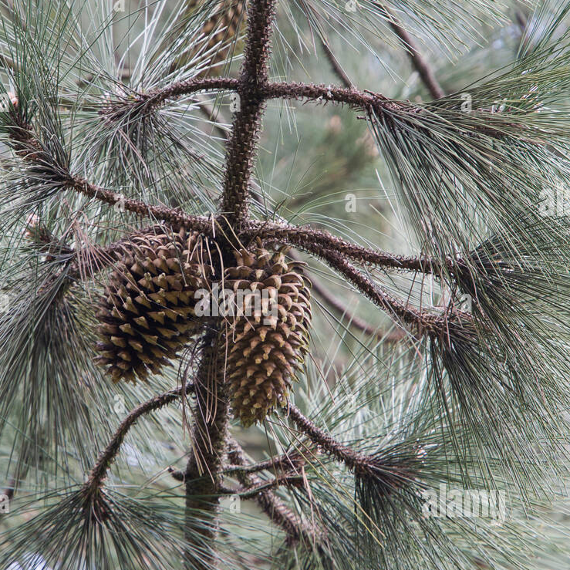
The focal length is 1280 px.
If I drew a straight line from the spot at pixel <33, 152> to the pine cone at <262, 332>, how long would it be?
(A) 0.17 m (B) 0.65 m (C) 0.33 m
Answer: C
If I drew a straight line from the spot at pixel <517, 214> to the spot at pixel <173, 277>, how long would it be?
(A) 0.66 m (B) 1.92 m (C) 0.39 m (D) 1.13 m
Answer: C
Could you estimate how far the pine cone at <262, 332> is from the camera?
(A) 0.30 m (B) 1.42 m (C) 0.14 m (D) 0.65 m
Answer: B
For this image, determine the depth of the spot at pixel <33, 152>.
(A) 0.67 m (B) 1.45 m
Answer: B
